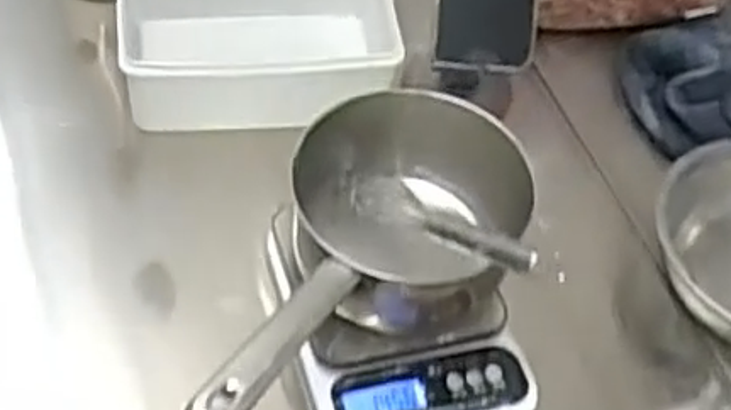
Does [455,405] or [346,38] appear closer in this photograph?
[455,405]

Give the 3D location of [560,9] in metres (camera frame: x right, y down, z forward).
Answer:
(0.166, -0.167, 0.939)

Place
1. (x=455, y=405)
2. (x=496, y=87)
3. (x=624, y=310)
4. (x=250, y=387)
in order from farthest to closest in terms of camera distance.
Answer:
(x=496, y=87) > (x=624, y=310) > (x=455, y=405) > (x=250, y=387)

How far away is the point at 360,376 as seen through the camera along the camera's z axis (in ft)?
2.294

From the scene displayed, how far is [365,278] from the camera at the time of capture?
2.142 feet

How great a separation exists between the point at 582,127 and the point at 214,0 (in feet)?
1.109

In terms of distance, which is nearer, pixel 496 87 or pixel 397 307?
pixel 397 307

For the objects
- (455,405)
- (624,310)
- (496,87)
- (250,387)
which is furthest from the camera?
(496,87)

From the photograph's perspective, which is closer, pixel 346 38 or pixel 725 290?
pixel 725 290

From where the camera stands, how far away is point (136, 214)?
0.824m

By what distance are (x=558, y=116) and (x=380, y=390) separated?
32.5 cm

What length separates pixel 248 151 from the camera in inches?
33.87

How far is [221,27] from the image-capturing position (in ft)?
3.017

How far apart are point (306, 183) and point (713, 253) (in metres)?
0.315

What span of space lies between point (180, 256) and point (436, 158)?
231mm

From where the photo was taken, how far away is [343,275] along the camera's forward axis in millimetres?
641

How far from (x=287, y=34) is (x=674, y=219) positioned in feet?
1.173

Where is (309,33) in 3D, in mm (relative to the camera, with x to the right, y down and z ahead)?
(-49, -147, 928)

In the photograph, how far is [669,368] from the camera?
30.78 inches

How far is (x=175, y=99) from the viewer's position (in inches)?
33.54

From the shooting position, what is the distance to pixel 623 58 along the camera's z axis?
0.957m

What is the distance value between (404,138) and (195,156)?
7.62 inches

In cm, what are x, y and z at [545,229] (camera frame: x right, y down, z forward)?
(13.7, 2.0, 82.3)
